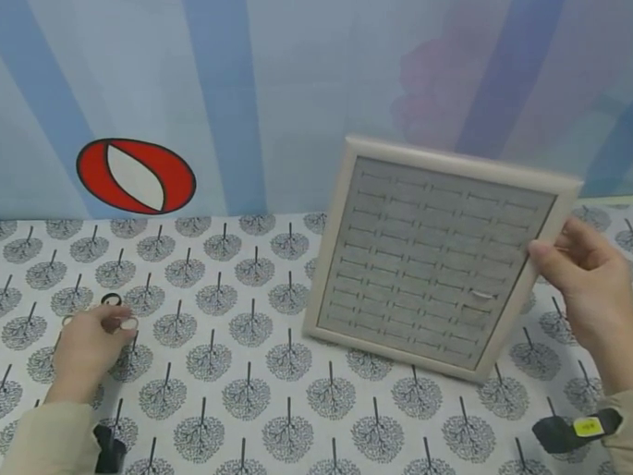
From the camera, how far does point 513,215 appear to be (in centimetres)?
42.2

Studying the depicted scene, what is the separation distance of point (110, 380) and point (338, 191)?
324 millimetres

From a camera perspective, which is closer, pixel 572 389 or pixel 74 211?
pixel 572 389

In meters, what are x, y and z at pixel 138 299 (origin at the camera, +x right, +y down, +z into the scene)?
(-0.213, 0.082, 0.557)

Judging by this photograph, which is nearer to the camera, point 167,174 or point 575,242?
point 575,242

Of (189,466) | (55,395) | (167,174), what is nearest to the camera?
(55,395)

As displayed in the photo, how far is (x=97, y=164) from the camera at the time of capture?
0.563m

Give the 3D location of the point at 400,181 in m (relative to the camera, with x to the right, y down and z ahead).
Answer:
(0.074, -0.054, 0.434)

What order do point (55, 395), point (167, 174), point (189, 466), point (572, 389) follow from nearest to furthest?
point (55, 395), point (189, 466), point (572, 389), point (167, 174)

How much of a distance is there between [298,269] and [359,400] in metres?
0.192

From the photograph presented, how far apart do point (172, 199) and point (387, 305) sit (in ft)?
1.037

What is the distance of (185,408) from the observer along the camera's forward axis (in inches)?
18.40

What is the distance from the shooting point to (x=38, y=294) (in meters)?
0.555

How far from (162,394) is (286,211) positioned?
0.313 meters

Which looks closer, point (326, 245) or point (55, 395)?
point (55, 395)

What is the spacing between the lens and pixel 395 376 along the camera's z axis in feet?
1.650

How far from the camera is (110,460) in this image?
404mm

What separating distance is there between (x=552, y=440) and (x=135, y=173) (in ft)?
1.730

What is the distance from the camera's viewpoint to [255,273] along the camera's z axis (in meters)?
0.592

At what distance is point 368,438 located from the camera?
45.7cm

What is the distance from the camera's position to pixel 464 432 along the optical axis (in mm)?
465

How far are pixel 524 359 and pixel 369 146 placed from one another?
0.308 metres

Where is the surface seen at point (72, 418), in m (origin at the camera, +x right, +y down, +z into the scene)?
(-0.195, 0.159, 0.358)
